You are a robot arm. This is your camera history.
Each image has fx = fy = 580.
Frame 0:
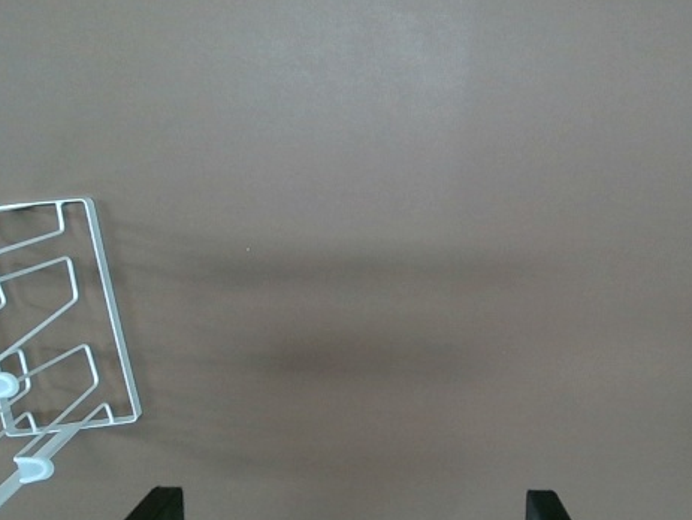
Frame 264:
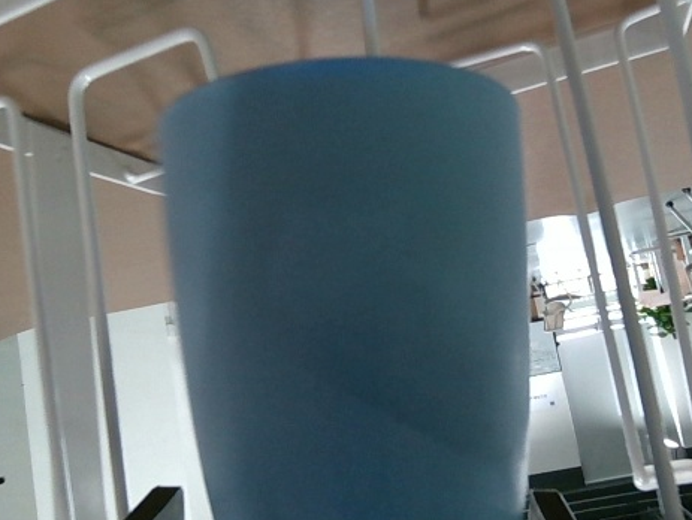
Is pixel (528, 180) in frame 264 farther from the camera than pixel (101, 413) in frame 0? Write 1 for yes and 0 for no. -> 0
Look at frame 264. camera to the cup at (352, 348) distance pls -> 0.100 m.
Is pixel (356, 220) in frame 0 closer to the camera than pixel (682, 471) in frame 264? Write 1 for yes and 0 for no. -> 0
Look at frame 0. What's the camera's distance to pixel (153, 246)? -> 0.571 m.
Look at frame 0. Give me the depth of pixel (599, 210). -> 0.543 m.
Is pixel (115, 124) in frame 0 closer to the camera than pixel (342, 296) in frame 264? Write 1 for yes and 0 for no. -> 0
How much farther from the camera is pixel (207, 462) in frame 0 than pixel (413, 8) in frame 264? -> 0.443 m.
